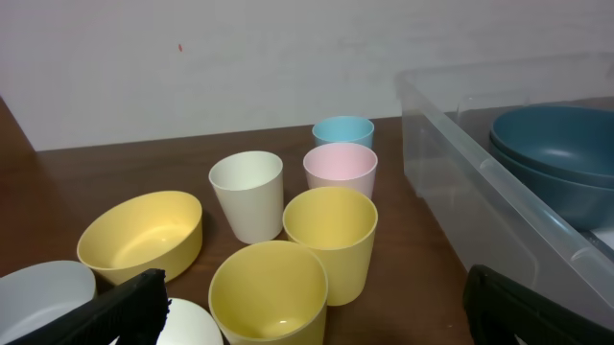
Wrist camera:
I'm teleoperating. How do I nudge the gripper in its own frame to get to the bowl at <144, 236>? left by 19.6 centimeters, then down by 15.7 centimeters, then forward by 22.6 centimeters
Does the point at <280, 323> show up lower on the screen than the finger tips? yes
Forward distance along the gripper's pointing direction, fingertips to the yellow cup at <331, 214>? 17.6 centimeters
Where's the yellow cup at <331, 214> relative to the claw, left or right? right
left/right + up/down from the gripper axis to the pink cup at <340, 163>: right by 3.5 centimeters, then down by 7.5 centimeters
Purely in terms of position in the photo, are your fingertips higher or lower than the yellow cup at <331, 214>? lower
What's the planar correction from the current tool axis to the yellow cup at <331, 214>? right by 2.1 centimeters, then down by 9.1 centimeters
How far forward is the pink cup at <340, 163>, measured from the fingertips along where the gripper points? 25.5 centimeters
